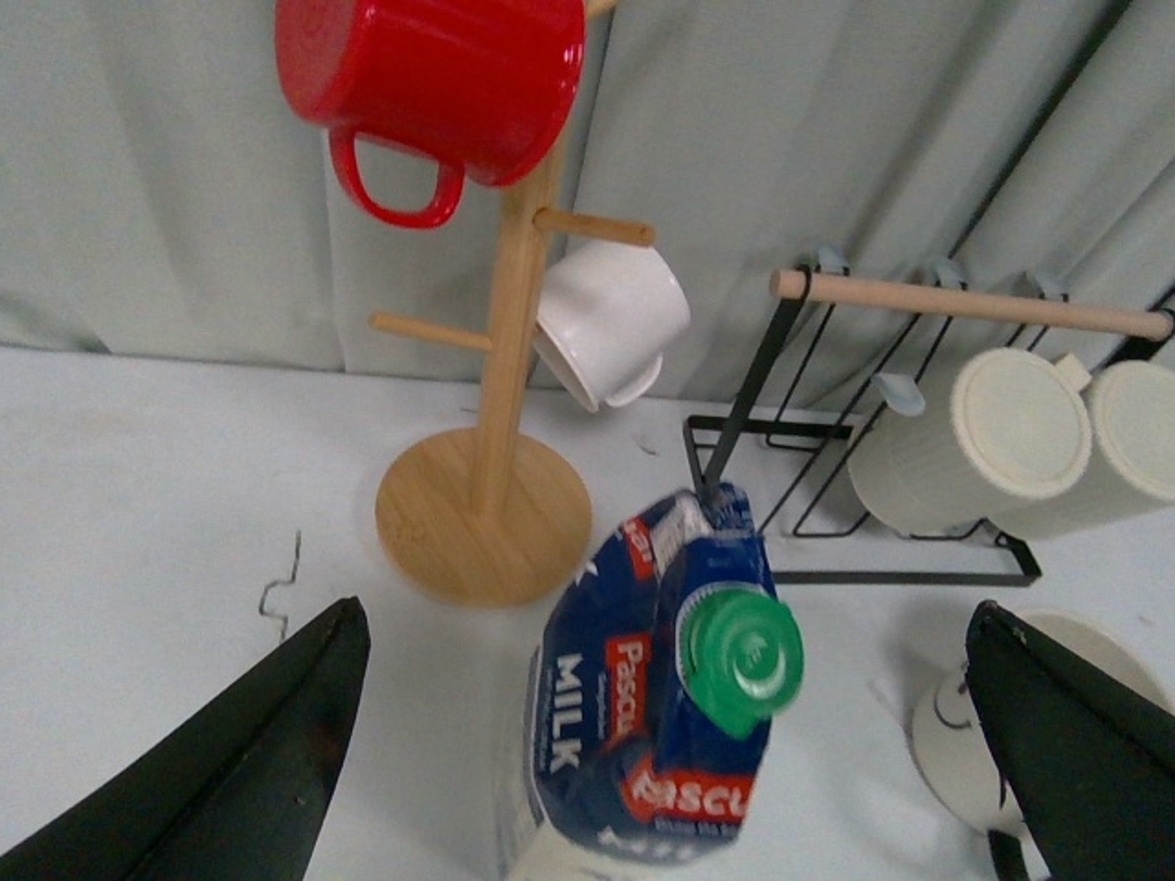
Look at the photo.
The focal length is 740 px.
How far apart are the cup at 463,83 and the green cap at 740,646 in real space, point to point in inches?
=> 6.7 inches
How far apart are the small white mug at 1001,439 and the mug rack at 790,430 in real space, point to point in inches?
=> 7.9 inches
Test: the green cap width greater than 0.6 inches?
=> yes
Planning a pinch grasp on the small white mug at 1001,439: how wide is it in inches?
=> 2.7 inches
